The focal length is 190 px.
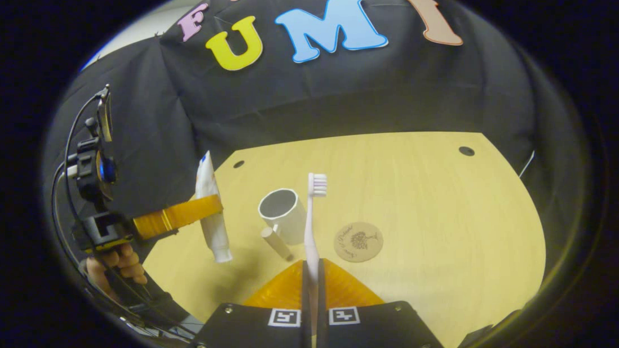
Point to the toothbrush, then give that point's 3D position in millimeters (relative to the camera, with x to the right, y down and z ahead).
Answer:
(312, 254), at (2, 77, 139)

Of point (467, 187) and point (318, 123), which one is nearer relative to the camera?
point (467, 187)

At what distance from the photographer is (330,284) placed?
9.8cm

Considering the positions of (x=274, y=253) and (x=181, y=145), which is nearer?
(x=274, y=253)

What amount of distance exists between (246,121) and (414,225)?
0.814 metres

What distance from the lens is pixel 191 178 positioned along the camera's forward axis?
0.943 m

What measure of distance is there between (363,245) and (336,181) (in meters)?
0.225

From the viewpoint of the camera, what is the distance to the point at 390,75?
0.455 metres

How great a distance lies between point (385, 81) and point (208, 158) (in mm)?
560

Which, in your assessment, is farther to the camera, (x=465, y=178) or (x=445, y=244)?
(x=465, y=178)

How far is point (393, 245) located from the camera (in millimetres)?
278

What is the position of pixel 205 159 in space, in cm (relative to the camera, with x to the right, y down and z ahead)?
(-15.4, -2.7, 23.7)

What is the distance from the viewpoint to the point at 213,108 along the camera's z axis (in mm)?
797

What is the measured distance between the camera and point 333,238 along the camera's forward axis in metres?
0.330

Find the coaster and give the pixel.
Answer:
[358, 241]

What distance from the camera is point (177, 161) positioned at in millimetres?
854

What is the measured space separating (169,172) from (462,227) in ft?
4.155

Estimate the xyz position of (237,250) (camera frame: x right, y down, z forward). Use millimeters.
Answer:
(-168, 197, 360)

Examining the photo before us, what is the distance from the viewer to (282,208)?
0.369 m
